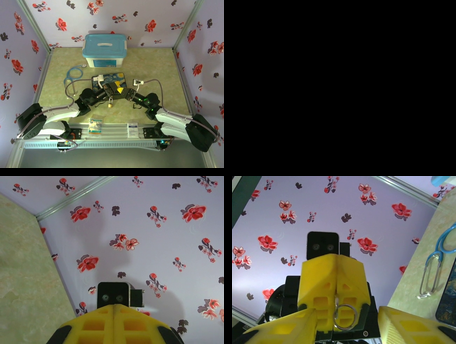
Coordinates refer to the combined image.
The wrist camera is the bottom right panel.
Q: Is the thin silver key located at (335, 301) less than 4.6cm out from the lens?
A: No
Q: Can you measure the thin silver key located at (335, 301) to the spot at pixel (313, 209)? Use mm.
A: 768mm
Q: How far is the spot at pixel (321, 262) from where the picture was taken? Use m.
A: 0.087m
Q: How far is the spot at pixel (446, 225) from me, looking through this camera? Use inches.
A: 20.6in
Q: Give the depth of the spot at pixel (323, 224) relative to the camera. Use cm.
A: 76.5cm
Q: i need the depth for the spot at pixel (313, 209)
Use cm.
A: 76.8cm
